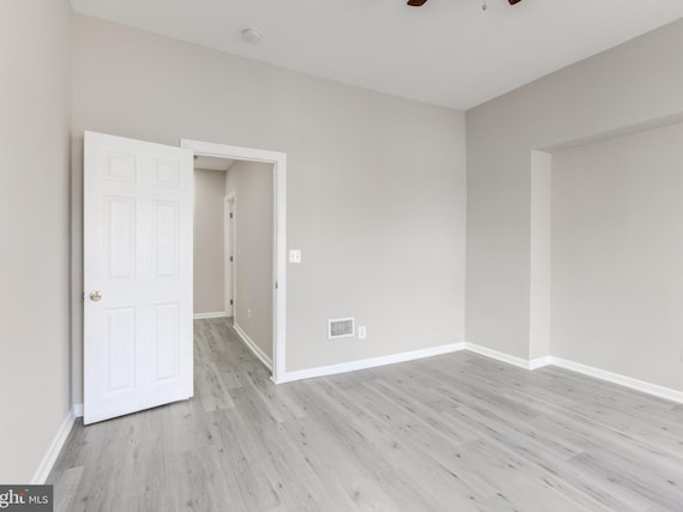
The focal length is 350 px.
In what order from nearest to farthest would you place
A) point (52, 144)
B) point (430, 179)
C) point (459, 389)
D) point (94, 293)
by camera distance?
point (52, 144) → point (94, 293) → point (459, 389) → point (430, 179)

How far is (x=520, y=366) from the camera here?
368 cm

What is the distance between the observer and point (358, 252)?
3.71 meters

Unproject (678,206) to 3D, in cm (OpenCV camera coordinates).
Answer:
(275, -40, 278)

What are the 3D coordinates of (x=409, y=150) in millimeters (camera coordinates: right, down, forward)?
(783, -1201, 3985)

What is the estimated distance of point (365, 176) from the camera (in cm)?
373

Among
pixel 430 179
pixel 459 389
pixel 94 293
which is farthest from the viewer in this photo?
pixel 430 179

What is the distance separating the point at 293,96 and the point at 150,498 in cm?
320

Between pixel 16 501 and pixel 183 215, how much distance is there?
1925 mm

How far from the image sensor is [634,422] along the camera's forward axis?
8.13ft

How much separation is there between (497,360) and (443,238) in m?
1.52

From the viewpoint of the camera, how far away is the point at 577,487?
72.1 inches

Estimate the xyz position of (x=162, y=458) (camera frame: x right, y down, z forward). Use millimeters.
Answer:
(-1062, 1209, 2144)

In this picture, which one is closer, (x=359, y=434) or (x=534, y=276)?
(x=359, y=434)

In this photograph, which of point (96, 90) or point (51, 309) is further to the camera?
point (96, 90)

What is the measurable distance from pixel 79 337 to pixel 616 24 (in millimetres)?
4632

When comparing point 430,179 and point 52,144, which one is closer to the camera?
point 52,144

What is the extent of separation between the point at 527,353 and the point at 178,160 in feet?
12.4

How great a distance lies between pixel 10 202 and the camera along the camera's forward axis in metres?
1.55

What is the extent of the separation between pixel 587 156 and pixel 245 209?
416 centimetres

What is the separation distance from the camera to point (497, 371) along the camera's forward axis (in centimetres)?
359

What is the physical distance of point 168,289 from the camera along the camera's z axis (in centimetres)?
283

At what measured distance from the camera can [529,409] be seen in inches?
108
